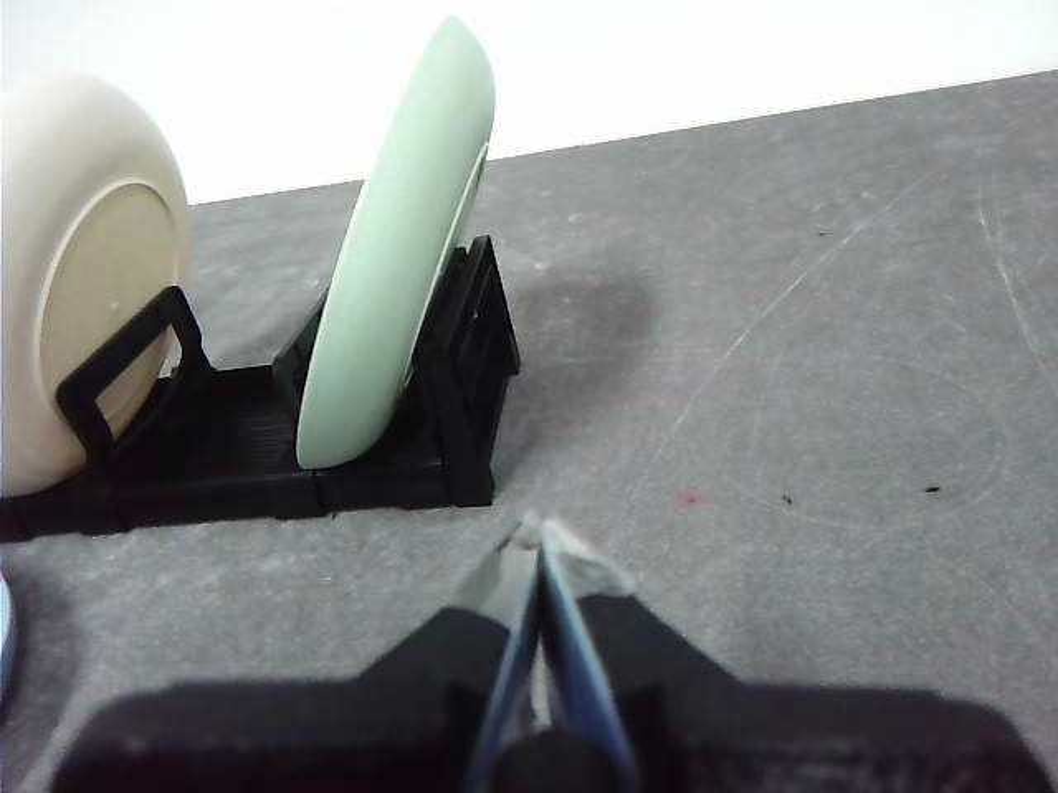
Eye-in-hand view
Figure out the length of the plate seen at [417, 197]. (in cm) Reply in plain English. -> Estimated 17.2 centimeters.
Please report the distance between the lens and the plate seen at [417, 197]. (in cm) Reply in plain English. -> Its depth is about 24.1 centimeters.
